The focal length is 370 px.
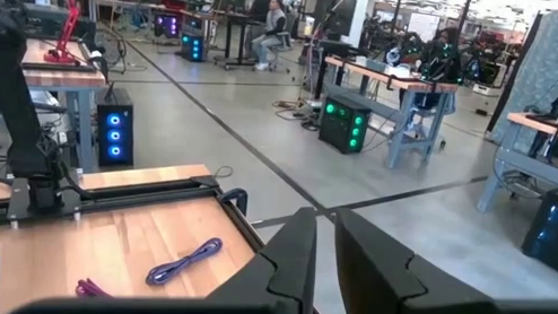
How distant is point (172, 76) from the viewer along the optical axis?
563.7 cm

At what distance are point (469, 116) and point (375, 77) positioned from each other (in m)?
3.383

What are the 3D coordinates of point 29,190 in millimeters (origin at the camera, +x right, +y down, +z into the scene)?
(-510, 69, 768)

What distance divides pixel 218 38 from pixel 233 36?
1.114ft

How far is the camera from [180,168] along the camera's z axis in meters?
1.049

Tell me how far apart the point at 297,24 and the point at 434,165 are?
11.095 ft

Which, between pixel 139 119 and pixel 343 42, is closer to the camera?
pixel 139 119

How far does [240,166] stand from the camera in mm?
3149

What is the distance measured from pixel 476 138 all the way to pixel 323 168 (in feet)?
9.672

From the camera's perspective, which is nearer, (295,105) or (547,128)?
(547,128)

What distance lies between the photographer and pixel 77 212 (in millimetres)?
786

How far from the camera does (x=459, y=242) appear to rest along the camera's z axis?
2515 millimetres

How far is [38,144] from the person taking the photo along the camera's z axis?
699mm

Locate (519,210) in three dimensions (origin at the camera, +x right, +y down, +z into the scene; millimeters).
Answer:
(2097, 469, 3103)

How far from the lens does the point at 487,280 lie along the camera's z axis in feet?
7.058

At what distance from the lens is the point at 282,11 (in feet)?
19.050

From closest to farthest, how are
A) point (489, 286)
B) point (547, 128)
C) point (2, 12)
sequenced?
point (2, 12) → point (489, 286) → point (547, 128)
